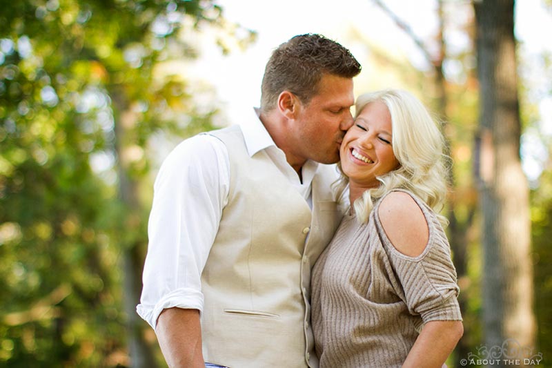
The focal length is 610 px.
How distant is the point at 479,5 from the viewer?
5438 mm

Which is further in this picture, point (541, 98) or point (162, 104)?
point (541, 98)

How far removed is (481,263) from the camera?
572 centimetres

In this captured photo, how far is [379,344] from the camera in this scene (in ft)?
7.81

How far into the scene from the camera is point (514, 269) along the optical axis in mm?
5402

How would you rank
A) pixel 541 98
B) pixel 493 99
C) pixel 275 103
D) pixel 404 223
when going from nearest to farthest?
1. pixel 404 223
2. pixel 275 103
3. pixel 493 99
4. pixel 541 98

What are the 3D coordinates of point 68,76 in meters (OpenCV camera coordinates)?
(-1.80, -0.93, 5.28)

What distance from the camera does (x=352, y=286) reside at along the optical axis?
2.39 m

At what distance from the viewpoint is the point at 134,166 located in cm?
722

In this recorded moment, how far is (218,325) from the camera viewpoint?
231 centimetres

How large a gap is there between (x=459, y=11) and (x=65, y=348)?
10778 millimetres

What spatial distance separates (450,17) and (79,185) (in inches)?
321

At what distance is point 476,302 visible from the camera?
12.1m

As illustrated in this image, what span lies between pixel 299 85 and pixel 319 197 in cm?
51

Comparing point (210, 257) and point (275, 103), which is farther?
point (275, 103)

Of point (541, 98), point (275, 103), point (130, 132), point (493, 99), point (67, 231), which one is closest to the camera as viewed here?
point (275, 103)

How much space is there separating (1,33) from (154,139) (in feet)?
14.5

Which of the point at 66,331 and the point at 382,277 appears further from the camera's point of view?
the point at 66,331

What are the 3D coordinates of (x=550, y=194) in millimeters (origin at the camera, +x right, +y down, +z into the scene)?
(5452, 205, 12062)

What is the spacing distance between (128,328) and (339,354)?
6.15 m

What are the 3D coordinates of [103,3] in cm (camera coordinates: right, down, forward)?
(-131, -137, 462)

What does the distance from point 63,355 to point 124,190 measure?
673 cm

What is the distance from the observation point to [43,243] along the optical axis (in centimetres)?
1324
